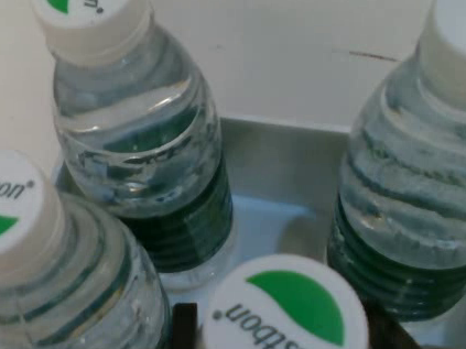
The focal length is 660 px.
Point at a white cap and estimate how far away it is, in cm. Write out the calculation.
Position in the image: (90, 2)
Endpoints: (35, 11), (151, 11)
Size in pixels = 151 - 35 = 116 px
Actual size: about 3.2 cm
Distance from the camera = focal length * actual size / size in pixels = 660 * 3.2 / 116 = 18.2 cm
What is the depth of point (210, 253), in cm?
30.4
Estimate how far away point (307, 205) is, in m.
0.345
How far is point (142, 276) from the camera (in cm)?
21.6
